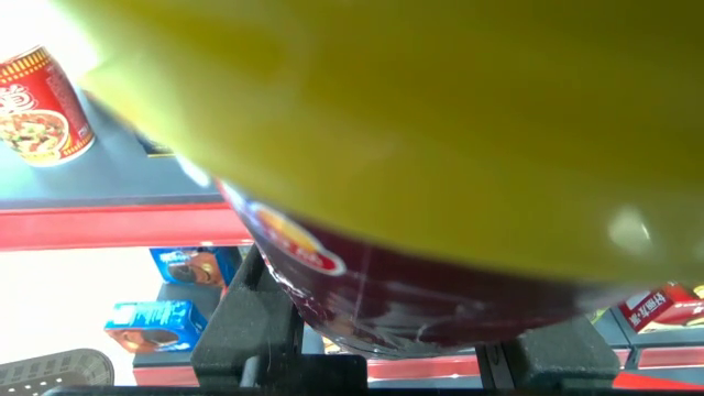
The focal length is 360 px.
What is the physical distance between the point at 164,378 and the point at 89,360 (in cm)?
39.6

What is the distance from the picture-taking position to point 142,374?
59.1cm

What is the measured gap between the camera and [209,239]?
31.9cm

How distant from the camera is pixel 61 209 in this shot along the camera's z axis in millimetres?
304

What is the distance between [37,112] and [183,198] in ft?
0.444

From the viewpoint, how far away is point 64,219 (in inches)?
12.10

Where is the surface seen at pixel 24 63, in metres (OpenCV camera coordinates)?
(-0.250, -0.106, 0.279)

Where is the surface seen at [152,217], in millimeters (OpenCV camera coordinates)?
(-170, 12, 310)

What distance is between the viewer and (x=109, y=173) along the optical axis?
32.4 centimetres

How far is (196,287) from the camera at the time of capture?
2.125 ft

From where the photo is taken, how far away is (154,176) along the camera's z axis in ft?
1.057

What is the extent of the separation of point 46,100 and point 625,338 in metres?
0.864

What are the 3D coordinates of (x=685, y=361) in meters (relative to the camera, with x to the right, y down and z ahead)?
(0.587, 0.281, 0.653)

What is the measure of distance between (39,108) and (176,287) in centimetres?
41.4

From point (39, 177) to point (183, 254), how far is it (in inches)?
11.93

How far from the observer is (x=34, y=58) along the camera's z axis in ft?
0.932

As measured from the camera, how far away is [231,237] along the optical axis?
1.050 feet
